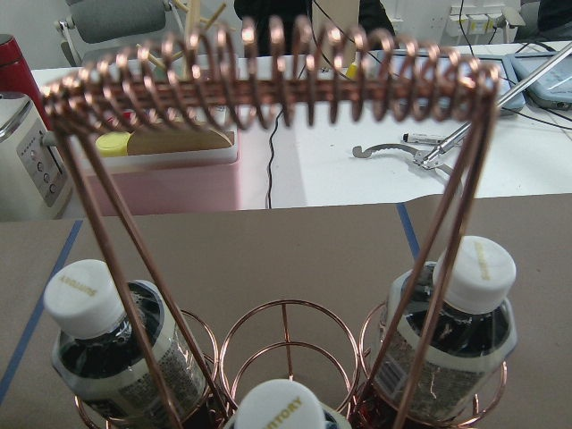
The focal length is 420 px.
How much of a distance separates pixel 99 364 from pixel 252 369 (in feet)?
0.677

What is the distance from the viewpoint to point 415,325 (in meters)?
0.194

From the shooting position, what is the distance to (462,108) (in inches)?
3.26

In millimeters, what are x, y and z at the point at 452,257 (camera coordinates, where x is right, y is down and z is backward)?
(42, 10, -106)

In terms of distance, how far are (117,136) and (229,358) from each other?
40.4cm

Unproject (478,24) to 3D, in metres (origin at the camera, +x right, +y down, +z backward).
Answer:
(1.040, -1.042, -2.244)

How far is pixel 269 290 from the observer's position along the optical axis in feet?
1.413

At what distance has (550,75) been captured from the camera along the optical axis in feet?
2.937

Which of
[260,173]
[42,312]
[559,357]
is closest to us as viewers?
[559,357]

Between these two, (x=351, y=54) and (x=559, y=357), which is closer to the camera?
(x=559, y=357)

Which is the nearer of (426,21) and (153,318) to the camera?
(153,318)

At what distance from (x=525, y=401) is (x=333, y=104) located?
0.365 metres

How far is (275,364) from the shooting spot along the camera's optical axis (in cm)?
37.4

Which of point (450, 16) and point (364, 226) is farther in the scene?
point (450, 16)

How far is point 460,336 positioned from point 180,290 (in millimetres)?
315

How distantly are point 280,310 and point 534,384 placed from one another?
0.231 m

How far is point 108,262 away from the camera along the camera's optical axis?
0.111m

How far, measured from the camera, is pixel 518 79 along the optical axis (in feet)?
2.976

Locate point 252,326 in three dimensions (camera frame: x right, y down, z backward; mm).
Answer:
(-33, 106, -402)

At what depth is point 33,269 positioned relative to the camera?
46.5 cm

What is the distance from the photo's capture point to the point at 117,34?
1.999 meters

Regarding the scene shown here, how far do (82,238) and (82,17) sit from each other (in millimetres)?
1818

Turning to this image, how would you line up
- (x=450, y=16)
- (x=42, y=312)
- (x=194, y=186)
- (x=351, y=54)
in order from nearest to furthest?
(x=42, y=312) → (x=194, y=186) → (x=351, y=54) → (x=450, y=16)
